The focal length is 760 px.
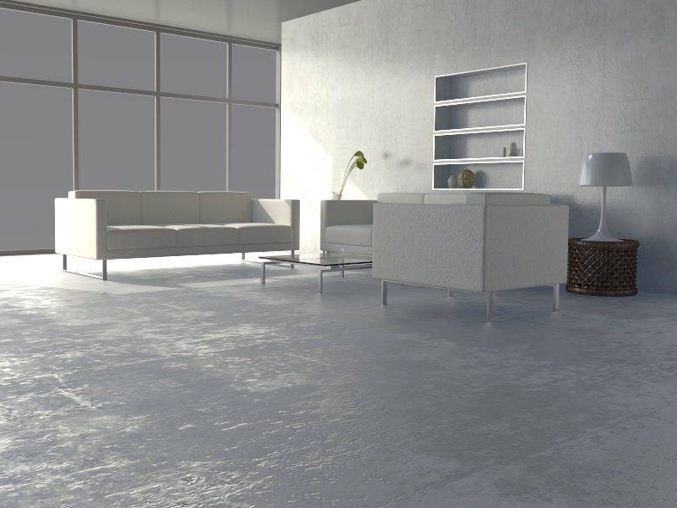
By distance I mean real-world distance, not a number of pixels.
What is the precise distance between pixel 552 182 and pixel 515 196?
189 cm

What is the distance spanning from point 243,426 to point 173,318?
187 cm

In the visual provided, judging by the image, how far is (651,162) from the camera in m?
5.28

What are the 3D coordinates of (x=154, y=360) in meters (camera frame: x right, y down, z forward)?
(-0.71, 0.41, 2.90)

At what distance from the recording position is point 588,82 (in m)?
5.59

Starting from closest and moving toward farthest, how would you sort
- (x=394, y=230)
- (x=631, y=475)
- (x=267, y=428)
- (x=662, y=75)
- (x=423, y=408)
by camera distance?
(x=631, y=475) → (x=267, y=428) → (x=423, y=408) → (x=394, y=230) → (x=662, y=75)

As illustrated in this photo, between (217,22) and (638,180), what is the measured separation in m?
4.88

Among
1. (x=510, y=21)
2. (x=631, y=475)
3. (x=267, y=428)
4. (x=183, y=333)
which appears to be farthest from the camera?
(x=510, y=21)

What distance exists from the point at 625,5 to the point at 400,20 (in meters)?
2.15

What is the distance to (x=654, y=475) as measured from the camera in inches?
71.3

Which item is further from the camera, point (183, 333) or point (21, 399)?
point (183, 333)

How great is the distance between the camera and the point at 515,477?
178 centimetres

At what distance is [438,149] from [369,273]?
1.35m

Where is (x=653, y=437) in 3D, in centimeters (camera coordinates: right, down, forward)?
(84, 49, 210)

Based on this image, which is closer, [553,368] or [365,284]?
[553,368]

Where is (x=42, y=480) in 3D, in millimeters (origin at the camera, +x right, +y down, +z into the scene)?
(-661, 505, 1679)

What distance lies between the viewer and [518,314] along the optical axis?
421 centimetres

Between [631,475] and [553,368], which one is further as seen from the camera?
[553,368]

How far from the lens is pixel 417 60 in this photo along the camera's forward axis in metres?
6.79

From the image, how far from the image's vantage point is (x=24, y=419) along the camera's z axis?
6.94 ft

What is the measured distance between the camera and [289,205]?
260 inches

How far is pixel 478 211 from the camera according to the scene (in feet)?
12.7

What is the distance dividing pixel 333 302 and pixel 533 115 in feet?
8.17
